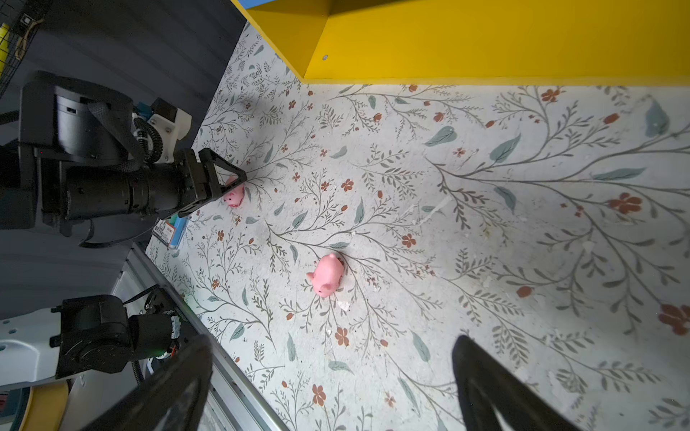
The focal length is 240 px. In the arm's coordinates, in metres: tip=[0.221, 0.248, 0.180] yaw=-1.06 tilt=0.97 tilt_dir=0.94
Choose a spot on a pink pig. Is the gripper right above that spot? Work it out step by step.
Pink pig: pixel (327, 274)
Going straight down, the gripper lands at: (421, 326)
Error right in the picture ≈ -0.090 m
Error up in the picture ≈ 0.049 m
Picture right, in the arm's axes = (cos(yaw), sin(yaw)) = (cos(-1.06), sin(-1.06)) = (0.489, -0.872)
Picture up, in the arm's axes = (-sin(yaw), cos(yaw)) = (0.872, 0.489)
Move = error right × picture right + error up × picture up = -0.090 × (0.489, -0.872) + 0.049 × (0.872, 0.489) = (-0.001, 0.102) m
Goal = tip + move = (0.221, 0.248) + (-0.001, 0.102) = (0.220, 0.350) m
Distance to move = √((-0.001)² + 0.102²) = 0.102 m
Lined up (within 0.02 m)? 0.102 ≥ 0.02, so no
